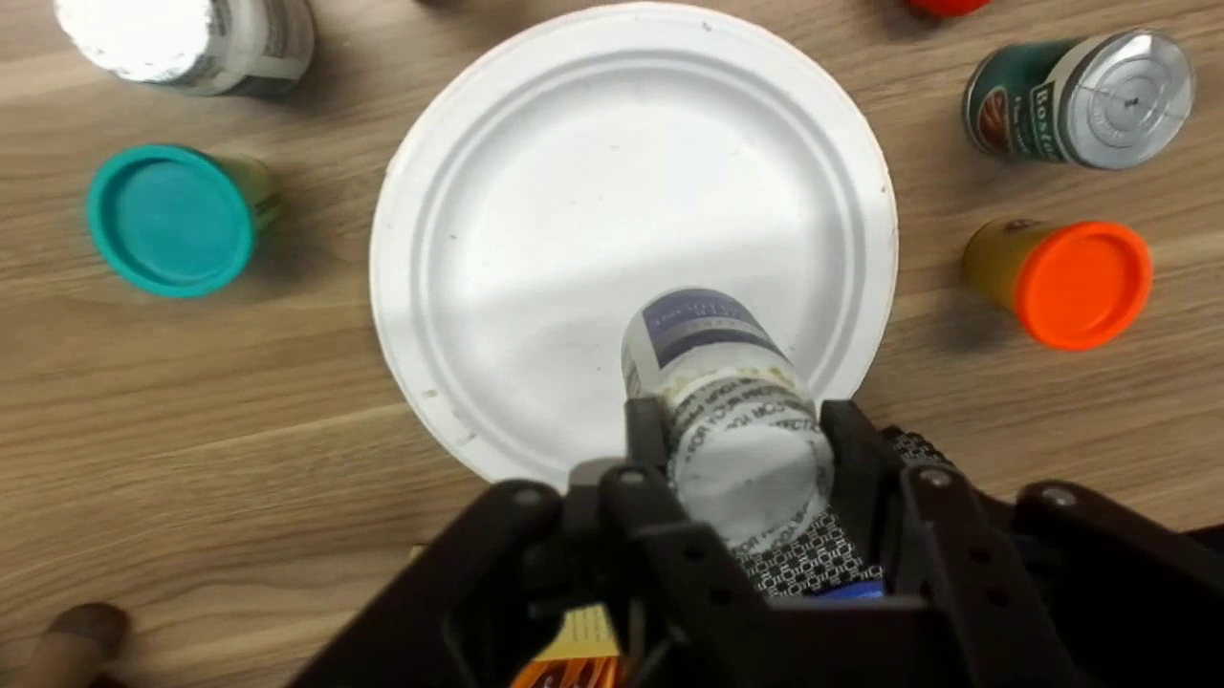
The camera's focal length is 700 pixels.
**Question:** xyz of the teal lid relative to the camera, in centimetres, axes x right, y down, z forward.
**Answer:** (-14.9, -4.2, 23.6)

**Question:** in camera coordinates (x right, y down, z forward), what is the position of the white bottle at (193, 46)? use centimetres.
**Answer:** (-11.5, -8.2, 19.1)

